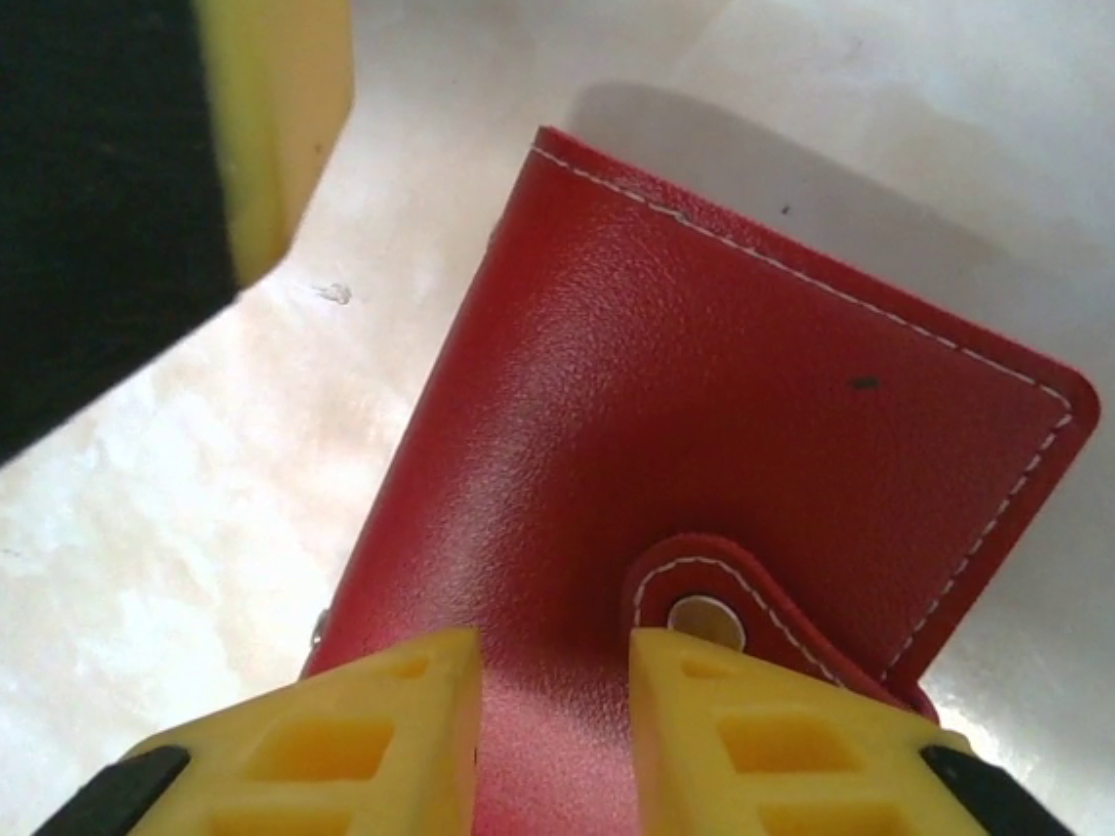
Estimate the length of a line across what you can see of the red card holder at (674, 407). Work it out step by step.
Real span ≈ 7.5 cm
Opposite edges: (408, 431), (922, 669)
Span in pixels = sqrt((922 - 408)^2 + (669 - 431)^2) = 566 px
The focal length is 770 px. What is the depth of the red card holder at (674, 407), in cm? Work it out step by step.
Distance from the camera = focal length * real span / span in pixels = 770 * 7.5 / 566 = 10.2 cm
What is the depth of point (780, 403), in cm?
9.5
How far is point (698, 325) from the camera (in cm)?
9.7
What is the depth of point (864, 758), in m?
0.062
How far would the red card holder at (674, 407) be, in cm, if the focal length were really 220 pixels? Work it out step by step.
Distance from the camera = focal length * real span / span in pixels = 220 * 7.5 / 566 = 2.9 cm
